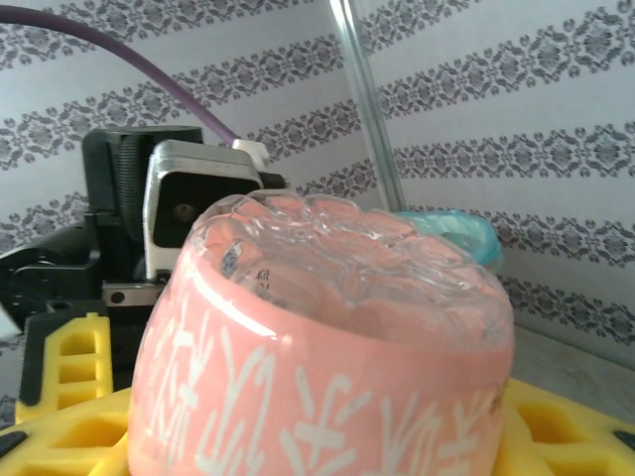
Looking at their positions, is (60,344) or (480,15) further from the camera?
(480,15)

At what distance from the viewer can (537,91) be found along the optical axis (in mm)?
546

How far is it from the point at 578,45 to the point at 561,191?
0.200 metres

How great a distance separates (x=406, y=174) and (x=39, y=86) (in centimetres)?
69.0

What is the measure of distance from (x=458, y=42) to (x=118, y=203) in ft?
1.950

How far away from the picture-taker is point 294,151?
0.807 metres

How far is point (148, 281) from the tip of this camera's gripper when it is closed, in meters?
0.132

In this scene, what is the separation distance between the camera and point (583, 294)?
2.013ft

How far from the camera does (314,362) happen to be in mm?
48

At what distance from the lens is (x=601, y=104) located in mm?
484

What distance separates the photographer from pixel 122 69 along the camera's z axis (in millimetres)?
648

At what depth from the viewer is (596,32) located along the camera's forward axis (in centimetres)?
45.8

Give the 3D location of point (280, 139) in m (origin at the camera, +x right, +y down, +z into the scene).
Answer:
(-0.076, -0.208, 0.790)

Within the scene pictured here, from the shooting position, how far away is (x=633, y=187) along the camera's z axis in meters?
0.493

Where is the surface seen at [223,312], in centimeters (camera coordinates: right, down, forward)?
(-1.2, 0.9, 5.2)

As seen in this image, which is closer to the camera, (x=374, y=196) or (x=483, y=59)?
(x=483, y=59)

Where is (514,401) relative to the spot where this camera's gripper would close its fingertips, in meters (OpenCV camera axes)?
(0.037, -0.005, -0.020)

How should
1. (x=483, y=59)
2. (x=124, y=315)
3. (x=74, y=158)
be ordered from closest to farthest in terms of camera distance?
(x=124, y=315), (x=483, y=59), (x=74, y=158)

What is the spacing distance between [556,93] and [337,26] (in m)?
0.464

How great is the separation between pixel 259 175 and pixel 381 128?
74.2 cm

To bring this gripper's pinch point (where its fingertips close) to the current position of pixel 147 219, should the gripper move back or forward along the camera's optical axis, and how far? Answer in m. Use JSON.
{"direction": "forward", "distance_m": 0.072}

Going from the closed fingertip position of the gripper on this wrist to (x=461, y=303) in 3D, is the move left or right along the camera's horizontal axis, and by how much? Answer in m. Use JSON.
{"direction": "right", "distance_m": 0.024}

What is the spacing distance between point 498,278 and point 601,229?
235mm

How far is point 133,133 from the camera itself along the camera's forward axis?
0.220 meters

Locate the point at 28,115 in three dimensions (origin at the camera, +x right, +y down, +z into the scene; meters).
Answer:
(-0.451, -0.197, 0.601)

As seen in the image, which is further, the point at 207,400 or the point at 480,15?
the point at 480,15

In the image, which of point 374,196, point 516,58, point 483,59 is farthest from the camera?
point 374,196
